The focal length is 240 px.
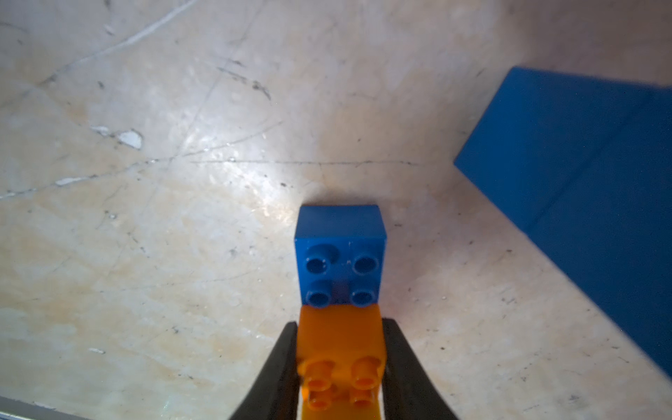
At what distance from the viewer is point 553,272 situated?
120 millimetres

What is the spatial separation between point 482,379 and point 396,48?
0.716 feet

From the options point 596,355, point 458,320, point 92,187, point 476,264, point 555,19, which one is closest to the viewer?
point 555,19

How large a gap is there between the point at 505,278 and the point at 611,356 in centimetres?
13.5

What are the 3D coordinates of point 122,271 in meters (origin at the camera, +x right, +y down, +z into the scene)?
(-0.099, 0.028, 0.108)

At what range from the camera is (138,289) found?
0.12 meters

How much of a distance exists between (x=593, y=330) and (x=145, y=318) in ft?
0.88

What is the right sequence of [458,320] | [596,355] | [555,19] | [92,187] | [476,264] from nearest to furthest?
1. [555,19]
2. [92,187]
3. [476,264]
4. [458,320]
5. [596,355]

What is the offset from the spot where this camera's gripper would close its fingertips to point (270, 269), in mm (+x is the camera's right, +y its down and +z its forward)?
(-32, -23, 16)

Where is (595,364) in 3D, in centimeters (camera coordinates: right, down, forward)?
(18.9, 10.8, 17.2)

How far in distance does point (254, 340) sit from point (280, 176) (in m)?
0.10

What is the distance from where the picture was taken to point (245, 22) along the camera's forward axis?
64 millimetres

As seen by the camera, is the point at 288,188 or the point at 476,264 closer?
the point at 288,188

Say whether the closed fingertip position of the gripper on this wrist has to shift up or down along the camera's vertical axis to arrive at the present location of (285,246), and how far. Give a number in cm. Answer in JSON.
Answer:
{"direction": "up", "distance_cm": 3.4}

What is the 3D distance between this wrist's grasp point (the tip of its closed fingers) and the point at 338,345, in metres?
0.02

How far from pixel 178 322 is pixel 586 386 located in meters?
0.31

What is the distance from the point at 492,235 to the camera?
0.11 m

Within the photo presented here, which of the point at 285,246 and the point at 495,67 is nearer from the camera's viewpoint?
the point at 495,67

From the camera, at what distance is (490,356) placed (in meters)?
0.16

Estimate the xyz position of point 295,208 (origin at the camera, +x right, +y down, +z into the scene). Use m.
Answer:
(-0.017, 0.001, 0.095)

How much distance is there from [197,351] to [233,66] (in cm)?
15.3

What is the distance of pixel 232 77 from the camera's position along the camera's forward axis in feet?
0.23

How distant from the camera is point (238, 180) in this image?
0.09m

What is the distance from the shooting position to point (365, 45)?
0.224 feet

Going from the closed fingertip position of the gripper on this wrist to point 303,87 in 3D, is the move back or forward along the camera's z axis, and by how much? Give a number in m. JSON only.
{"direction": "back", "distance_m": 0.022}

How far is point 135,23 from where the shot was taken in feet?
0.21

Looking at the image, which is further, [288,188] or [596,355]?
[596,355]
